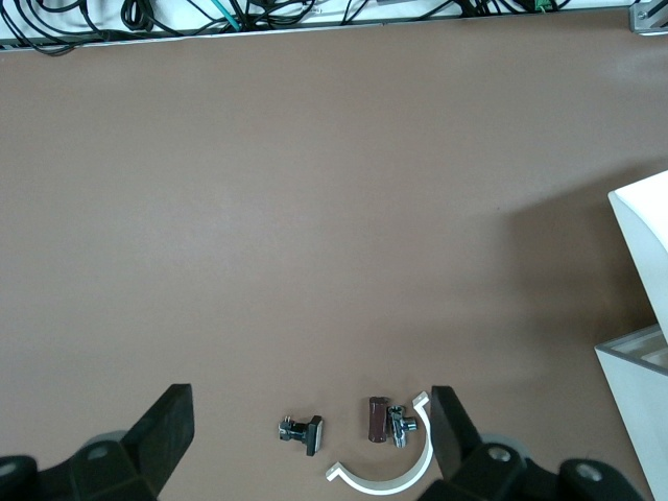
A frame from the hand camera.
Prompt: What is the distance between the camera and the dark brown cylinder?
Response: 0.611 meters

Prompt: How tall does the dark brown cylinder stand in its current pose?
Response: 0.023 meters

